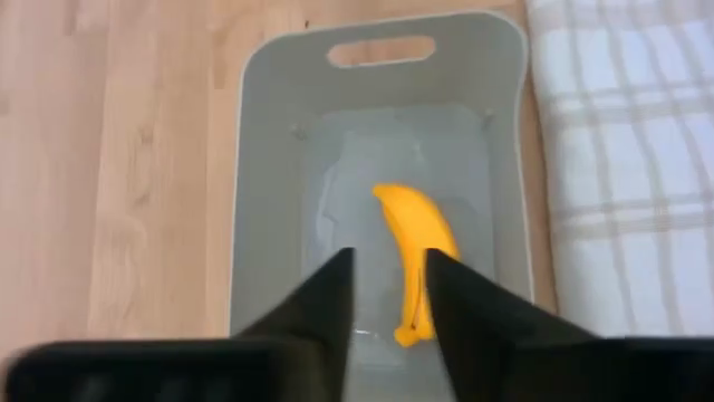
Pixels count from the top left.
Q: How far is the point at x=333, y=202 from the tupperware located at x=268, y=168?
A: approximately 5.8 cm
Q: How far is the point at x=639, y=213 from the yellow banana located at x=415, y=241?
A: approximately 12.0 cm
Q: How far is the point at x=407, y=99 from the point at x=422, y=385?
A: approximately 17.8 cm
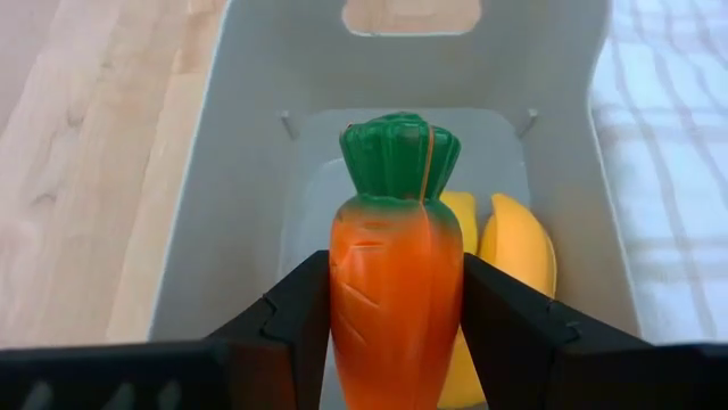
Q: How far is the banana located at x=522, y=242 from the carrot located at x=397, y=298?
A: approximately 8.4 cm
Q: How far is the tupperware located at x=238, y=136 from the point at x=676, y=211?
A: approximately 18.6 cm
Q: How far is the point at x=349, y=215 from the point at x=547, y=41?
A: approximately 12.2 cm
